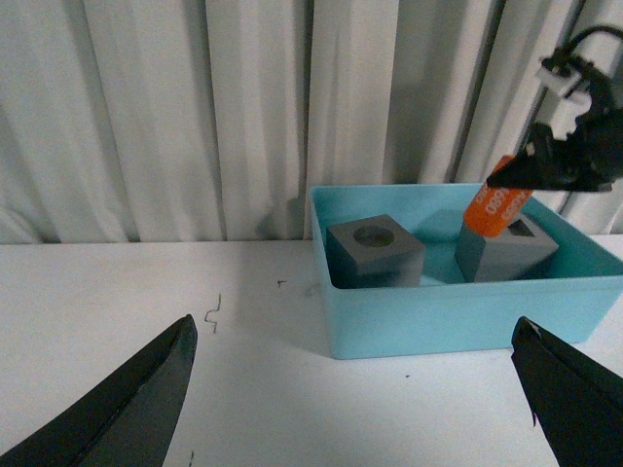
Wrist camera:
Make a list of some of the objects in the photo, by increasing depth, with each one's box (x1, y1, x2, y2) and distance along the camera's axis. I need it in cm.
gray foam block: [326, 214, 425, 288], 44.4 cm
gray foam block: [455, 214, 558, 282], 47.1 cm
white curtain: [0, 0, 623, 243], 50.4 cm

